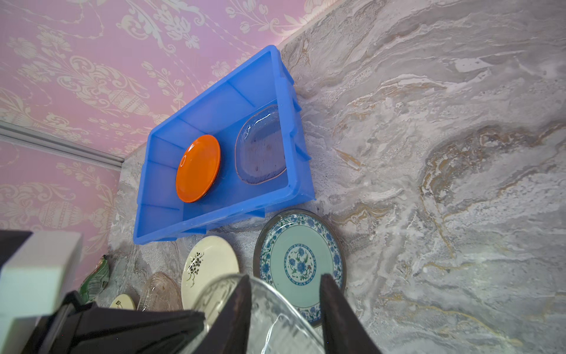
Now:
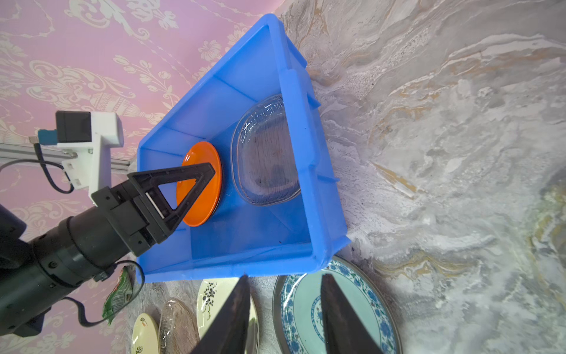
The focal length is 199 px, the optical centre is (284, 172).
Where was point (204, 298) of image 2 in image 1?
[190, 267]
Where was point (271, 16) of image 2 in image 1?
[273, 46]
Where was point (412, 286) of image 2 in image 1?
[355, 228]
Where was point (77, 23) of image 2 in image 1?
[122, 34]
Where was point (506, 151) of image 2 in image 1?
[409, 138]
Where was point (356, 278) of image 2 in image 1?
[319, 226]
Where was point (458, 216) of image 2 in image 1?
[384, 179]
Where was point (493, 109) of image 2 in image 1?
[403, 114]
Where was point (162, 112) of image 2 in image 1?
[168, 114]
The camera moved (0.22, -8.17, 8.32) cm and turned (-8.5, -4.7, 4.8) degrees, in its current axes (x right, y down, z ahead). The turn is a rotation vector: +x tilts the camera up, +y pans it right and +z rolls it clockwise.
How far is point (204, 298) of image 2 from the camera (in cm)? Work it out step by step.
Same point in image 1: (190, 267)
Lens distortion: small, but non-square pixels can throw off triangulation
Depth by eye ≈ 36.3 cm
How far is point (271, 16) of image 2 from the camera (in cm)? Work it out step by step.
Same point in image 1: (273, 46)
Lens distortion: small, but non-square pixels can throw off triangulation
Depth by eye ≈ 20.7 cm
